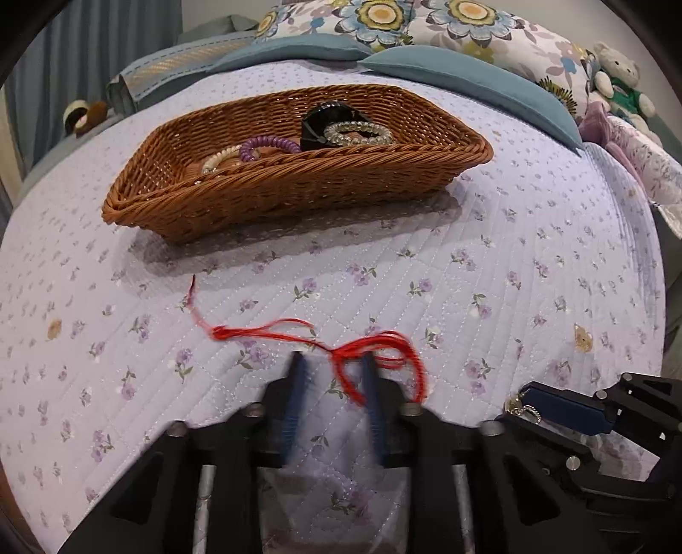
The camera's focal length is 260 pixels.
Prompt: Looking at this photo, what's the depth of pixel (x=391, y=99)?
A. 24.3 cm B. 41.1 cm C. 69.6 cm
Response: A

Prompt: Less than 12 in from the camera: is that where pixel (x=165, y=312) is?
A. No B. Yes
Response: B

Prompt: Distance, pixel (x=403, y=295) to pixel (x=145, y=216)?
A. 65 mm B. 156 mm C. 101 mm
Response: B

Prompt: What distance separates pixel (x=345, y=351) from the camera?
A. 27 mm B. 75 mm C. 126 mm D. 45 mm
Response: C

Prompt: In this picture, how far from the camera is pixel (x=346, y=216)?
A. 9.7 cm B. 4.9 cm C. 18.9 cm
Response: C

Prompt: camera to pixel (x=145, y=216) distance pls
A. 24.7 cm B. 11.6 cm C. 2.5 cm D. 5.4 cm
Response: B

